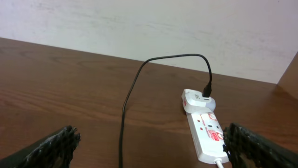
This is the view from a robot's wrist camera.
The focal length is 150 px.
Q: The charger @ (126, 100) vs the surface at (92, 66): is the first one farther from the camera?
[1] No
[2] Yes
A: [1]
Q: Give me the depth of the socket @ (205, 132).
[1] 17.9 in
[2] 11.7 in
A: [2]
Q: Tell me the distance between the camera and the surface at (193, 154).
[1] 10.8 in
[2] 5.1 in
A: [1]
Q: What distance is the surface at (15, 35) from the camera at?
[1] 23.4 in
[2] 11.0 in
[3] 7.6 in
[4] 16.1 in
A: [1]
